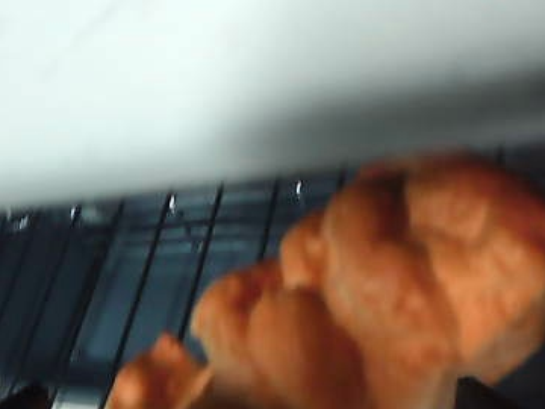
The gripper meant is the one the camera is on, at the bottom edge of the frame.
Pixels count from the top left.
Q: What would it take, sideways and vertically, for the arm to point at the golden-orange bread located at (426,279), in cm? Return JSON. Use signs: + is right and up.
A: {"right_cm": 3.1, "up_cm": 2.0}
Q: What forward advance puts the fingertips level with the golden-orange bread, in cm? Return JSON.
A: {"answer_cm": 0.9}
